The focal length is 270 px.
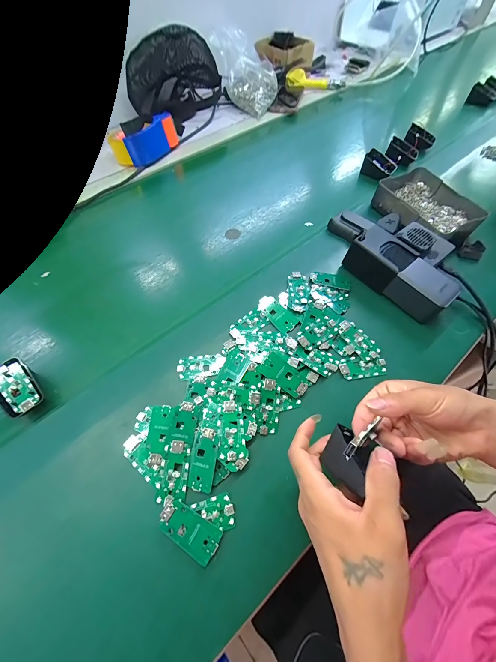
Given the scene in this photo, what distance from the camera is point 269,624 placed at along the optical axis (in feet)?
1.278

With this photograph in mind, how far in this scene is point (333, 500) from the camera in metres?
0.208

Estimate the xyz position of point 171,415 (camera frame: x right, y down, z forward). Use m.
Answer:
(-0.092, 0.101, 0.320)

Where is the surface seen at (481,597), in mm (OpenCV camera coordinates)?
(242, 276, 282)

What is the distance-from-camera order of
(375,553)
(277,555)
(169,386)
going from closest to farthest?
(375,553)
(277,555)
(169,386)

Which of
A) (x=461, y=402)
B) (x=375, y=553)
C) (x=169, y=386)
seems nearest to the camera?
(x=375, y=553)

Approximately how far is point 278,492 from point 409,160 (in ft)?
2.376

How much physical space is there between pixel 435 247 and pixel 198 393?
41.7 cm

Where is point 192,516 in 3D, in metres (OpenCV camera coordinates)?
(-0.057, 0.191, 0.277)

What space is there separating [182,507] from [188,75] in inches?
40.32

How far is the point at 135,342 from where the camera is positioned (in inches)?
16.99

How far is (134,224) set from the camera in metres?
0.650

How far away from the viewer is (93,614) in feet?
0.820

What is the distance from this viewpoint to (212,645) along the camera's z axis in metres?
0.237

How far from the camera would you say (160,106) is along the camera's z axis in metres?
0.755

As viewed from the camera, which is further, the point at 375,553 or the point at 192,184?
the point at 192,184

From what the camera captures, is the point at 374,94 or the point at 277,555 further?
the point at 374,94

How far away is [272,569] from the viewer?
26.2 cm

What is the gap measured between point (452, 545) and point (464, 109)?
3.773 ft

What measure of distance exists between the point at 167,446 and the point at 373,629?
222 mm

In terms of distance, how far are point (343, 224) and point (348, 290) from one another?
0.139m

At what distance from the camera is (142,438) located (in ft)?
1.028

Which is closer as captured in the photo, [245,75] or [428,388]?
[428,388]
